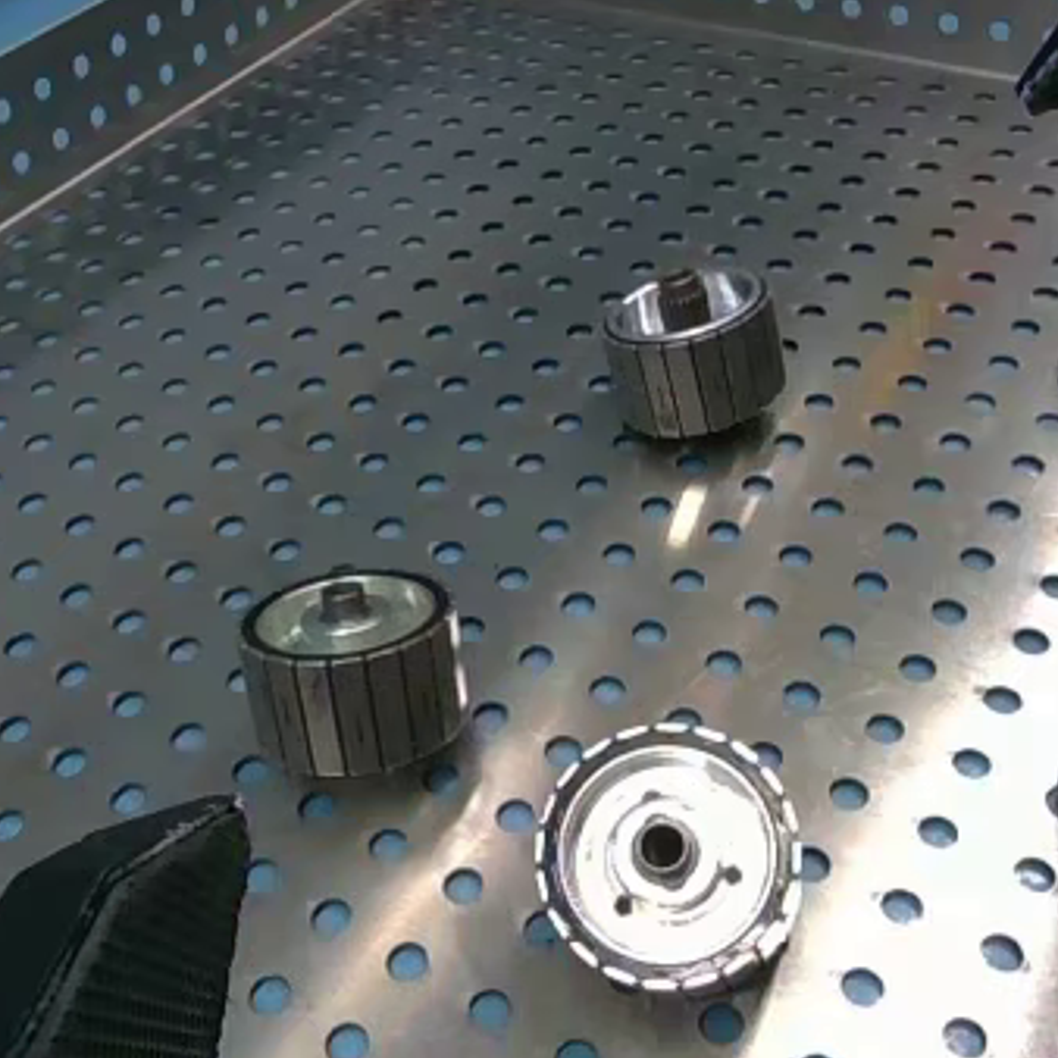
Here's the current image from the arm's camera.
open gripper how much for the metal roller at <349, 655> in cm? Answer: 3.8 cm.
